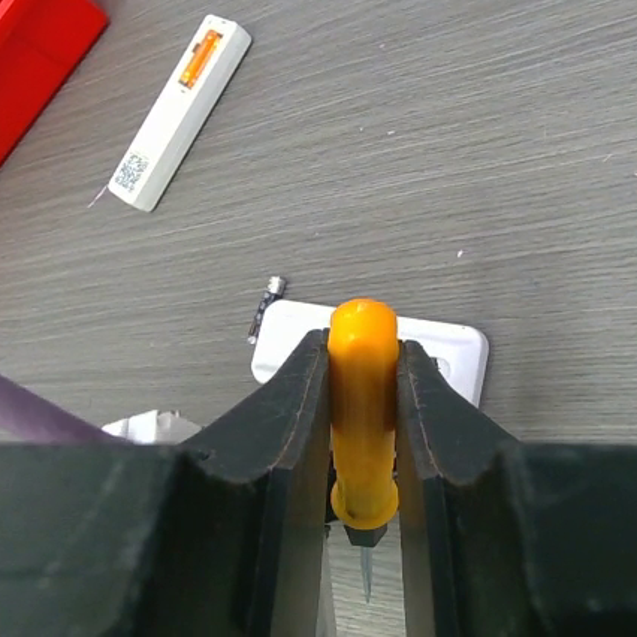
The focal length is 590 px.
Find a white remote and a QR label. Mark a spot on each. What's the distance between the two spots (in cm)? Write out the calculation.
White remote: pixel (217, 47), depth ≈ 41.0 cm
QR label: pixel (135, 165), depth ≈ 41.5 cm
Offset in the image plane ≈ 10.2 cm
Depth offset = 41.5 - 41.0 = 0.5 cm
Straight-line distance = sqrt(offset in the image plane^2 + depth offset^2) = sqrt(10.2^2 + 0.5^2) = 10.2 cm
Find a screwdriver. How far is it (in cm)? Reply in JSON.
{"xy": [364, 329], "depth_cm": 12.3}
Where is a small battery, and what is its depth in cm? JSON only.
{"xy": [274, 292], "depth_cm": 34.7}
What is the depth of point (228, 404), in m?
0.35
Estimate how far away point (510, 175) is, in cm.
30.8
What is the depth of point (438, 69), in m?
0.34
